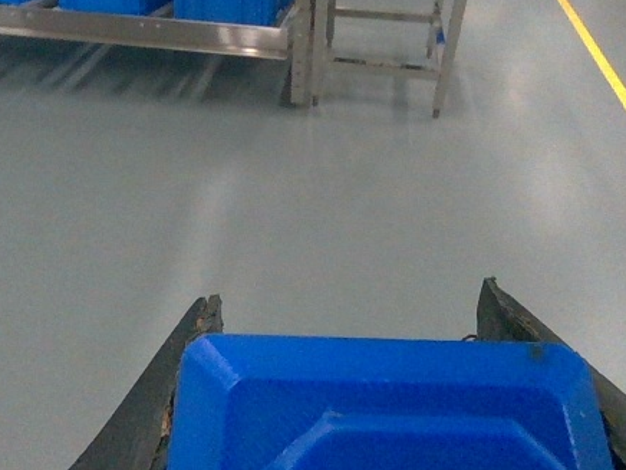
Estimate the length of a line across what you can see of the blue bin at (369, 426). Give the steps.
Real size ≈ 4.8 cm
Edge pixels: (173, 426), (602, 426)
Apparent size = 602 − 173 = 429 px
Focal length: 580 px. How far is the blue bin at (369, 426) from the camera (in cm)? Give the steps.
Depth = focal length × real size / apparent size = 580 × 4.8 / 429 = 6.5 cm
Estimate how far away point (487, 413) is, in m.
0.07
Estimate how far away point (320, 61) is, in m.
2.15
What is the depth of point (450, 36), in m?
2.02
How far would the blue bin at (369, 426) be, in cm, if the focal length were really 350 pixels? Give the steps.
Depth = focal length × real size / apparent size = 350 × 4.8 / 429 = 3.9 cm
